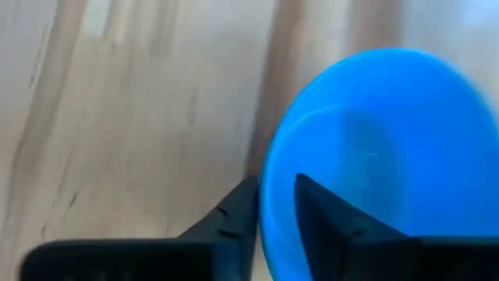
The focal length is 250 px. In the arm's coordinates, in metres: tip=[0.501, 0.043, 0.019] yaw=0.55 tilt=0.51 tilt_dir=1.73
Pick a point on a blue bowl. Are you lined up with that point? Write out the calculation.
Blue bowl: at (387, 133)
Spot straight below the gripper: (276, 184)
Gap right in the image ≈ 0.056 m
Gap up in the image ≈ 0.024 m
Image right, in the arm's axes = (cos(yaw), sin(yaw)) = (cos(0.55), sin(0.55)) = (0.853, 0.523)
Image up, in the arm's axes = (-sin(yaw), cos(yaw)) = (-0.523, 0.853)
Move = gap right × image right + gap up × image up = 0.056 × (0.853, 0.523) + 0.024 × (-0.523, 0.853) = (0.035, 0.050) m
Target = tip + move = (0.501, 0.043) + (0.035, 0.050) = (0.536, 0.093) m
Distance to move = √(0.035² + 0.050²) = 0.061 m
Lined up (within 0.02 m)? 0.061 ≥ 0.02, so no
